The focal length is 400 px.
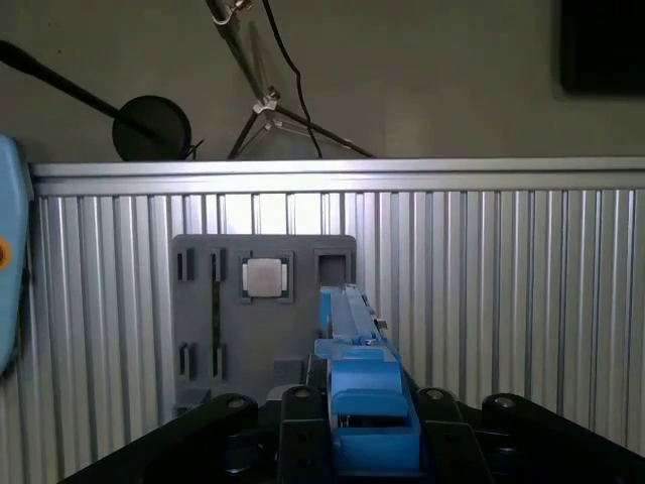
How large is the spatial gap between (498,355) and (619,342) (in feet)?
0.482

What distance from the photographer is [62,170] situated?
17.67 inches

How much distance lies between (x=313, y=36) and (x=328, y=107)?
23.3cm

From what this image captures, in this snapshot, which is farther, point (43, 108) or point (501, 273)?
point (43, 108)

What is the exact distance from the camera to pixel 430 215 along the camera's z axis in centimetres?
47.0

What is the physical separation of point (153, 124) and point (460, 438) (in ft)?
4.403

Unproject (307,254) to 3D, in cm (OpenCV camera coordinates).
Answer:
(-1.6, 0.8, 44.7)

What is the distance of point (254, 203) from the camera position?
1.523 ft

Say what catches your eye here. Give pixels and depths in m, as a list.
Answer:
- small silver chip (263,276): 0.440 m
- grey fixture plate (261,312): 0.447 m

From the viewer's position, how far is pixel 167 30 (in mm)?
1275

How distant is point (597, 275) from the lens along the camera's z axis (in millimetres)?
471

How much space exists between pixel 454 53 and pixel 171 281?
1216mm

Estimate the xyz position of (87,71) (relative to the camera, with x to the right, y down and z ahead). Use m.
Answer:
(-0.761, -0.572, 1.278)

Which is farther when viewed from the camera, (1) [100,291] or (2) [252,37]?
(2) [252,37]

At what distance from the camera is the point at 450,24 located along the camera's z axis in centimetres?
127.8

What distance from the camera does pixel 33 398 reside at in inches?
17.87

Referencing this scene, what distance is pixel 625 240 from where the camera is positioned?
0.470 meters

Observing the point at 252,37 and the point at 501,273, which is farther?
the point at 252,37
